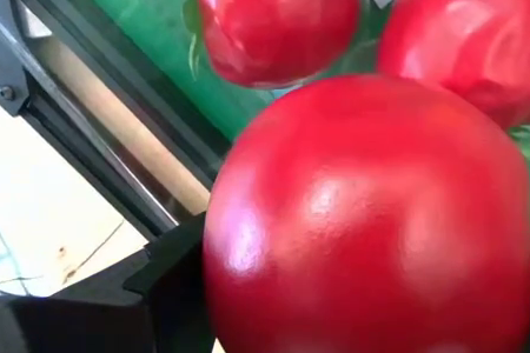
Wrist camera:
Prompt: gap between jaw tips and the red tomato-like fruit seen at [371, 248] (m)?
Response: 0.052

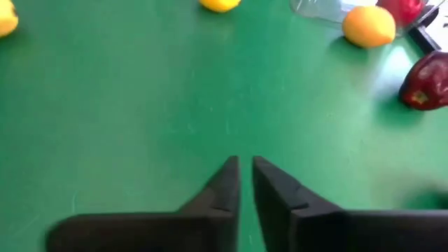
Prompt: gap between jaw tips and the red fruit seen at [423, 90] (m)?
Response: 0.302

